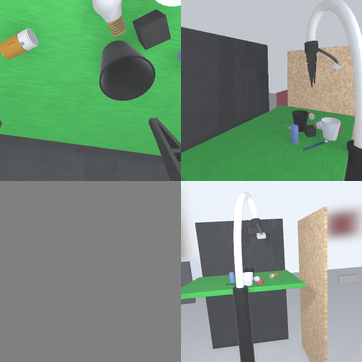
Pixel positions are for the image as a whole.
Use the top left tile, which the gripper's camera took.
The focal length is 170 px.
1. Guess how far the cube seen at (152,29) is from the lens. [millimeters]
About 265mm
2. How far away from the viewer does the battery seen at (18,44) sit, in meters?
About 0.272m
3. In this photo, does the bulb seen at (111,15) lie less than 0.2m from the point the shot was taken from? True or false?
False
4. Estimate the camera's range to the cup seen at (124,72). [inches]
About 13.0in
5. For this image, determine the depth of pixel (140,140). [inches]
About 19.8in
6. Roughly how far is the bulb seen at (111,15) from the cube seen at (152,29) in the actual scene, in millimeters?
About 67mm
